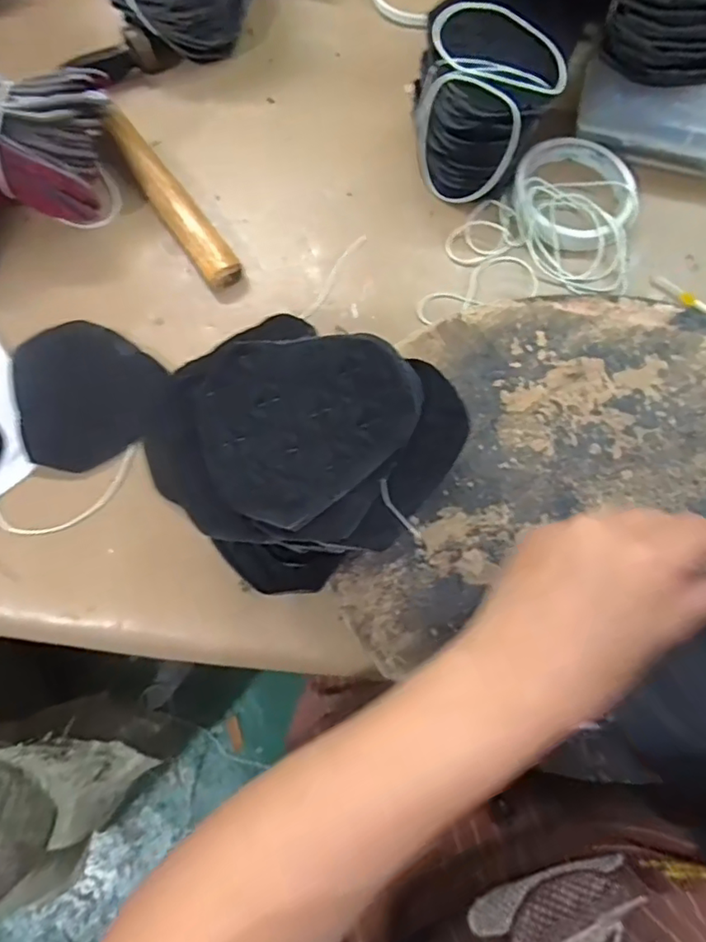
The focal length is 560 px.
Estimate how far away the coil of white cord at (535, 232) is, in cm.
42.1
